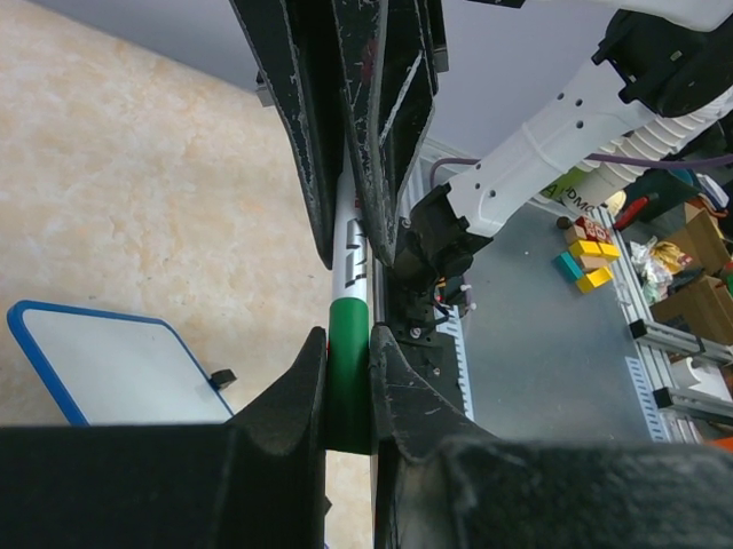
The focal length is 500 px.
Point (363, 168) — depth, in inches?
The depth is 5.8 in.
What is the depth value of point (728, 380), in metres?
Maybe 0.951 m.
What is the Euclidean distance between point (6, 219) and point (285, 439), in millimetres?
They're about 498 mm apart.
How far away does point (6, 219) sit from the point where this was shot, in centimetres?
That's 44.5 cm.
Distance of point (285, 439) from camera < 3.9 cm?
No
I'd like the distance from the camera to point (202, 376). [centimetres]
Around 43.4 cm.
